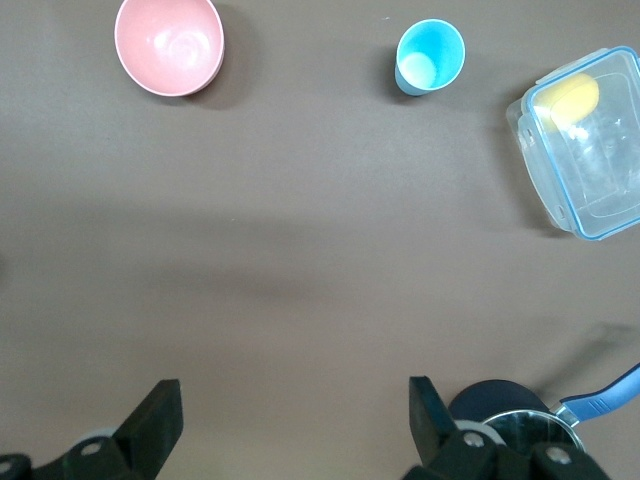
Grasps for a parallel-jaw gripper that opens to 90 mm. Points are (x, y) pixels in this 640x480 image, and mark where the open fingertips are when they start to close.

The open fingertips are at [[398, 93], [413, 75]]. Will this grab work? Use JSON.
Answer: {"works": true}

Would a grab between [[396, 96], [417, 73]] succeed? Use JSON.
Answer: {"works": true}

